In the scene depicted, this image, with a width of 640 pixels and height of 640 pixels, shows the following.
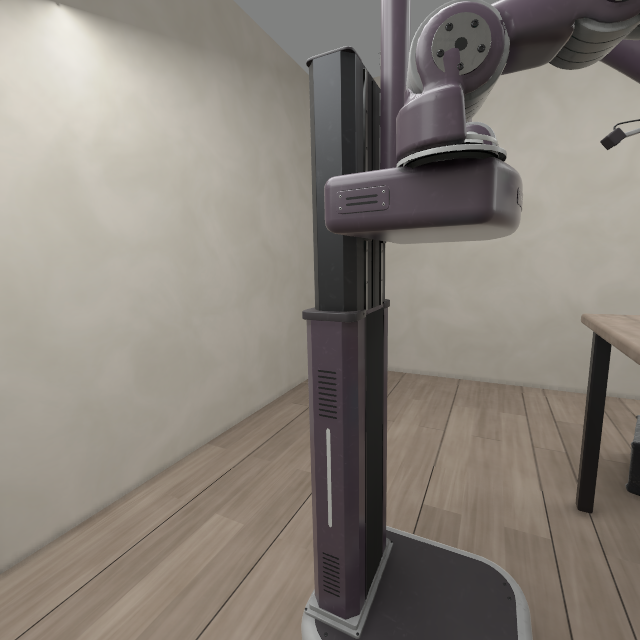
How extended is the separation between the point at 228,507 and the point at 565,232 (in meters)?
2.73

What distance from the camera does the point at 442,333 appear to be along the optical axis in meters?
2.93

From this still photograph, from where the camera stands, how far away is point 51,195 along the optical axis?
1228mm

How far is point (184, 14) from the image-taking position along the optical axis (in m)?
1.69

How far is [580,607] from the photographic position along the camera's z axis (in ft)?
3.26

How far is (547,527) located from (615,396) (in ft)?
5.70

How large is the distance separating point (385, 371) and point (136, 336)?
1.23m

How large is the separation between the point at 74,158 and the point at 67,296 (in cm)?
51.5

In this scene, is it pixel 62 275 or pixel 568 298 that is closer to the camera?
pixel 62 275

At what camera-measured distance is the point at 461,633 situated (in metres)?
0.70

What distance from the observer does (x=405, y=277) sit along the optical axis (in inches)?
118.03

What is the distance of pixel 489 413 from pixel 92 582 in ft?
7.15

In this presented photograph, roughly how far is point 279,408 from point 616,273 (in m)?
2.49

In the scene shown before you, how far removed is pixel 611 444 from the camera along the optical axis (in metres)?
1.85

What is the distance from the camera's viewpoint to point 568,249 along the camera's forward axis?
245.5cm

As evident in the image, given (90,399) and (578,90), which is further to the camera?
(578,90)

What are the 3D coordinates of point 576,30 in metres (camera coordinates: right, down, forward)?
(0.274, -0.310, 0.370)

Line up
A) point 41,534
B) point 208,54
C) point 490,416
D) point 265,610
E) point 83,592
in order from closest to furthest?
point 265,610 → point 83,592 → point 41,534 → point 208,54 → point 490,416

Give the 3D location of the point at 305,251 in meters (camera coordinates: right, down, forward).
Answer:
(-0.121, -0.572, 2.886)

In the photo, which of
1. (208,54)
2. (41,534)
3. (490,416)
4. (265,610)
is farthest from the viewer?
(490,416)

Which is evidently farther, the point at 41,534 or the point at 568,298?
the point at 568,298

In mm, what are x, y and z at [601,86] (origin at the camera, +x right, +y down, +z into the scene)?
(1827, -1516, 2245)

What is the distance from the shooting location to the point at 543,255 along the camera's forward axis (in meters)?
2.53
